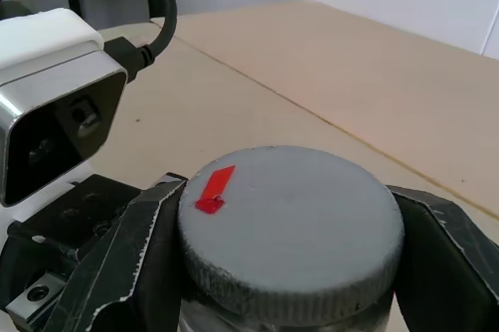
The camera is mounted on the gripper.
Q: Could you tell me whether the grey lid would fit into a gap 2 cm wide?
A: No.
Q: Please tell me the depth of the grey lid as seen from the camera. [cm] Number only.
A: 7.4
